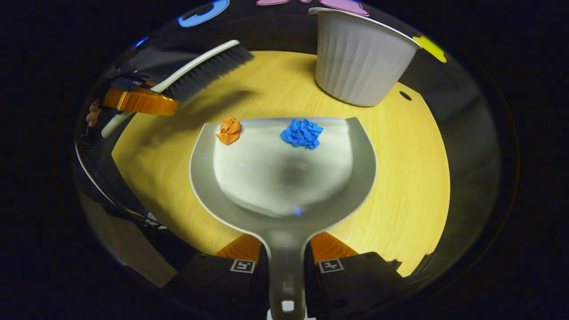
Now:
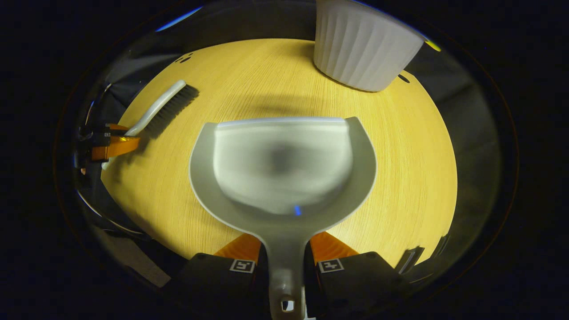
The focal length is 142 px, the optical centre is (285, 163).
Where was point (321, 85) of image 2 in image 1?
[316, 98]
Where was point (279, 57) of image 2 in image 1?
[288, 71]
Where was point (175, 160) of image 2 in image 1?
[184, 146]
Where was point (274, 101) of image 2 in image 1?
[272, 109]
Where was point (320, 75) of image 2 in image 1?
[317, 89]
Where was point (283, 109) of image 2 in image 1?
[278, 116]
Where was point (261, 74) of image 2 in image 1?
[268, 86]
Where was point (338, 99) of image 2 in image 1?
[328, 111]
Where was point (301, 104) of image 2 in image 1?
[293, 113]
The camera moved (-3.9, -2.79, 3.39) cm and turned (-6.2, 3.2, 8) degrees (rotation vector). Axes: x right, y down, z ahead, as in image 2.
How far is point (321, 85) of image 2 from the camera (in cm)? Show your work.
Same point in image 1: (316, 98)
Lens distortion: too large to triangulate
Estimated depth ≈ 21.9 cm
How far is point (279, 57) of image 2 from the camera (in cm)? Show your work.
Same point in image 1: (288, 71)
Lens distortion: too large to triangulate
Estimated depth ≈ 25.5 cm
